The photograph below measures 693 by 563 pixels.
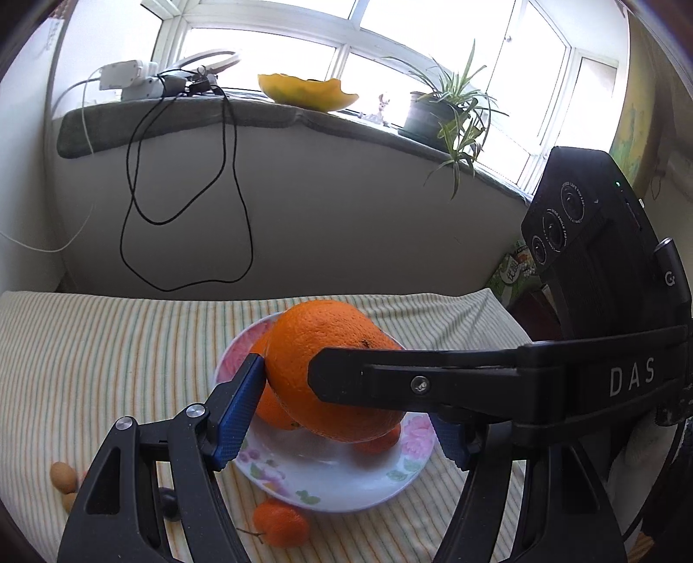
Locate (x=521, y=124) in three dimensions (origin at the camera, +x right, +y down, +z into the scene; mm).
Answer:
(1206, -1097, 1216)

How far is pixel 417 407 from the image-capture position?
0.067 m

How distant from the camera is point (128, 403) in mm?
148

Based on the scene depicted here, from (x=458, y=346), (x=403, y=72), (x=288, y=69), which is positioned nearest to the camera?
(x=458, y=346)

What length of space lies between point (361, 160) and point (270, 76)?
0.226 metres

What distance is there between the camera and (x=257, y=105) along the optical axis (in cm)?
31.2

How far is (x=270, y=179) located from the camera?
396 millimetres

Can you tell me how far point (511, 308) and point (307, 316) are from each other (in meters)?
0.864

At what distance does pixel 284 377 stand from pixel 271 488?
0.091m

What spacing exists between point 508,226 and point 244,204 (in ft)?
2.313

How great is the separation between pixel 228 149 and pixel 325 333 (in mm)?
362

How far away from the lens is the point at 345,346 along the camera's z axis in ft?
0.329

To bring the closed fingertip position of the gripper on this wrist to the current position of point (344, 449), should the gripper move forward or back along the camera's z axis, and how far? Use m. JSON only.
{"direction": "forward", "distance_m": 0.050}

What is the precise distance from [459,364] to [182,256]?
489 millimetres

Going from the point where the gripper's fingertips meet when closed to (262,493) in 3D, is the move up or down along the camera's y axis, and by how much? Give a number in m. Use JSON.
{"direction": "down", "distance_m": 0.110}

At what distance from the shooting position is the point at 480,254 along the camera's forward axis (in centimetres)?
70.4

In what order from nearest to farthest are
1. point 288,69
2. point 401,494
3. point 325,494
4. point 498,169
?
point 325,494
point 401,494
point 288,69
point 498,169

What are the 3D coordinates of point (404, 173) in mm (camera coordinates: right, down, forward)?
(121, -218, 464)

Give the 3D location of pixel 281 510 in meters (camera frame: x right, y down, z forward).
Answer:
(-0.035, 0.132, 0.113)

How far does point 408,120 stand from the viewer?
0.497m

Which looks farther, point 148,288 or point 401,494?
point 148,288

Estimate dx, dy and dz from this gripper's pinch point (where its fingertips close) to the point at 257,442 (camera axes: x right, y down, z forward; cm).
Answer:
(-5.8, 7.2, 2.4)

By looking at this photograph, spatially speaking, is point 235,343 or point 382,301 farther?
point 382,301

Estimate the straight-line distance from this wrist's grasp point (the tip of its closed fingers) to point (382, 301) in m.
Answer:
0.217

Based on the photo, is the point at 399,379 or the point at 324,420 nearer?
the point at 399,379

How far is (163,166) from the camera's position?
0.309 metres

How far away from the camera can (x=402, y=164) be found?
0.450 meters
